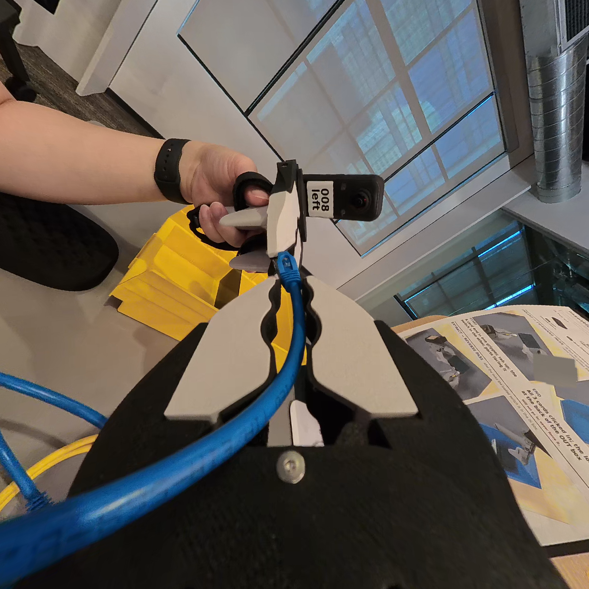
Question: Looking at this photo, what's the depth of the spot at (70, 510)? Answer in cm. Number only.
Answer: 4.2

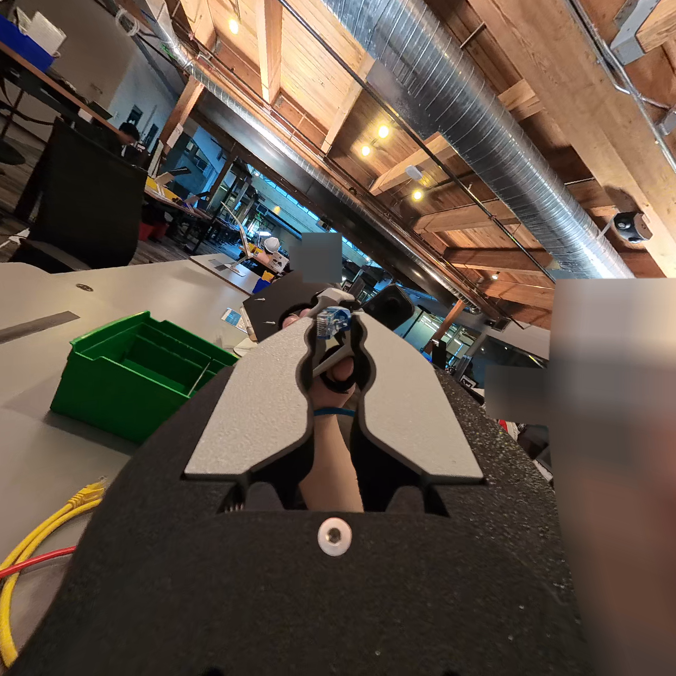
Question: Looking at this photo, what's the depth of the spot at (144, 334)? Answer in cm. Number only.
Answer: 53.0

